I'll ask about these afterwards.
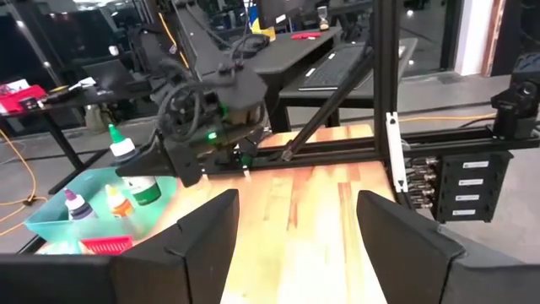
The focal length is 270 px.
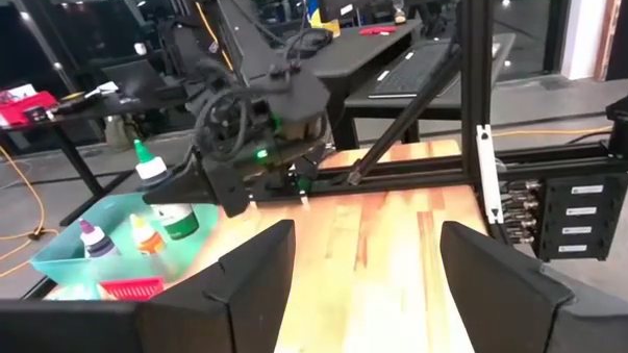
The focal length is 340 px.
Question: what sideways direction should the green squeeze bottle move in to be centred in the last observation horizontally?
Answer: right

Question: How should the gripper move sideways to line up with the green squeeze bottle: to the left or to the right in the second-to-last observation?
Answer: left

